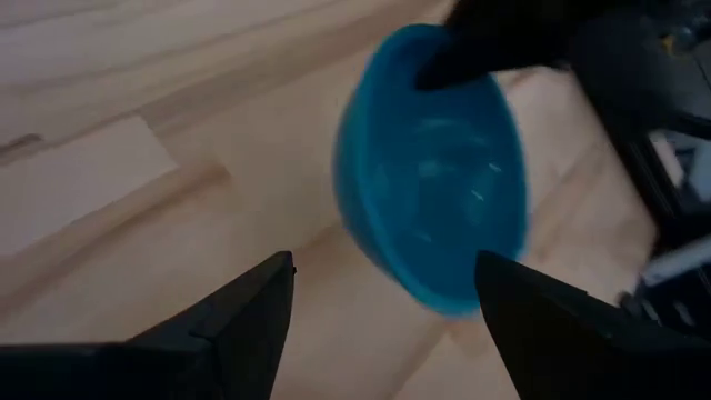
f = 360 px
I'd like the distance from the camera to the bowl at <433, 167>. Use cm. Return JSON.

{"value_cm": 22.9}

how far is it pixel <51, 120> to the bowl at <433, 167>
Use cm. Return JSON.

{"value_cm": 22.6}

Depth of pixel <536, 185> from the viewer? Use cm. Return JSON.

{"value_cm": 42.6}

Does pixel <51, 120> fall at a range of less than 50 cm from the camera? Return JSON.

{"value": true}

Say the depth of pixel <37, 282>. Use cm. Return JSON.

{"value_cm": 18.9}

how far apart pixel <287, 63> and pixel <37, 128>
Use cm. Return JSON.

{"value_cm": 16.6}

